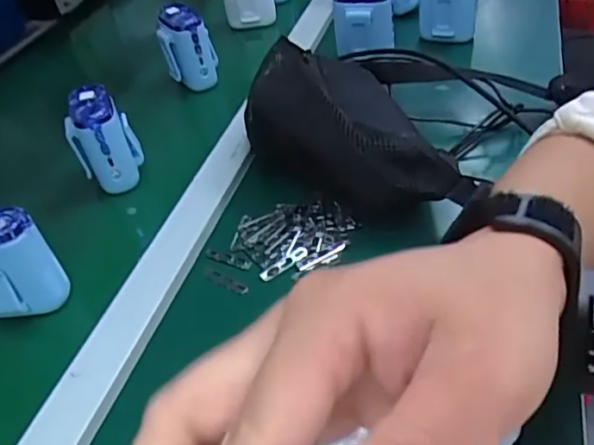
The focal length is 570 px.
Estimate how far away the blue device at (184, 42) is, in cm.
68.9
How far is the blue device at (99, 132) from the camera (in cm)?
54.7
